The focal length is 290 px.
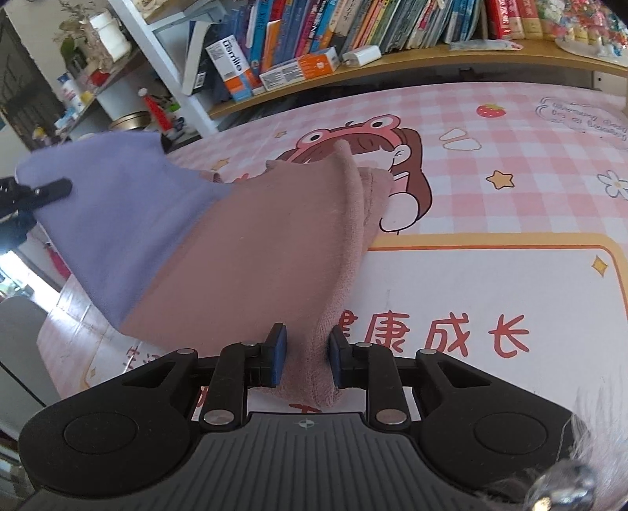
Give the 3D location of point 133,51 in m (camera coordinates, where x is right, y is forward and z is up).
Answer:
(-0.419, 0.485, 0.515)

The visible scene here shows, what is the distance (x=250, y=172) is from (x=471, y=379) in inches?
14.27

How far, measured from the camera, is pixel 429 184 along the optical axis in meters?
0.227

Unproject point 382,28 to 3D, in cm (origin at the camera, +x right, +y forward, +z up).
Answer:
(13.3, 37.1, 40.1)

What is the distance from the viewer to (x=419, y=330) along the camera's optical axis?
0.521 feet

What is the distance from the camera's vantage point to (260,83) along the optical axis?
517 millimetres

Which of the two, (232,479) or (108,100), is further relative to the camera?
(108,100)

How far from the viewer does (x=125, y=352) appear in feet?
0.841

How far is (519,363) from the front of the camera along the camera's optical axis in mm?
119

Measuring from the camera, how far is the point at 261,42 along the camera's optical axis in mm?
457

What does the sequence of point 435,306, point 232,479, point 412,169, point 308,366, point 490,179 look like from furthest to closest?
point 412,169
point 490,179
point 435,306
point 308,366
point 232,479

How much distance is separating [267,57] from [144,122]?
46.1 cm

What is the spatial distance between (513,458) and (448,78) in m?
0.706

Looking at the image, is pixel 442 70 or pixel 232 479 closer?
pixel 232 479

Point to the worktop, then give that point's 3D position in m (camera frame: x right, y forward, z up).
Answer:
(491, 275), at (0.116, 0.157, -0.008)

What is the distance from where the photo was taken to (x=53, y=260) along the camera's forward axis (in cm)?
154.4

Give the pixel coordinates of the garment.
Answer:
[251, 244]

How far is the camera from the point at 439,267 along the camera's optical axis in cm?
17.8

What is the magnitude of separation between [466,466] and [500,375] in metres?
0.113
